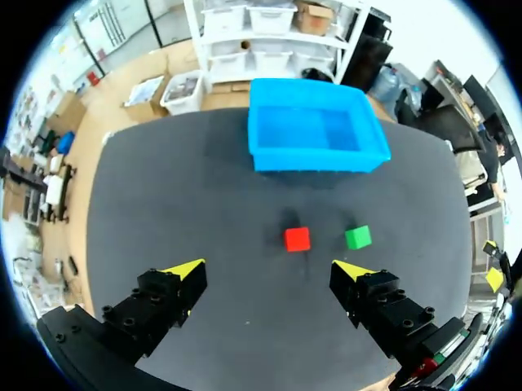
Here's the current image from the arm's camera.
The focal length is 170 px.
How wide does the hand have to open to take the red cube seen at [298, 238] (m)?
Something like 0.035 metres.
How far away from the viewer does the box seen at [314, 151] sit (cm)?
The camera is 21.9 centimetres from the box seen at [314, 151].
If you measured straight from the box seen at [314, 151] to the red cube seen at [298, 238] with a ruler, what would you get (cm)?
Roughly 11.9 centimetres.
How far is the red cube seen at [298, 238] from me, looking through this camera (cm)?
It's roughly 22.9 centimetres from the lens.
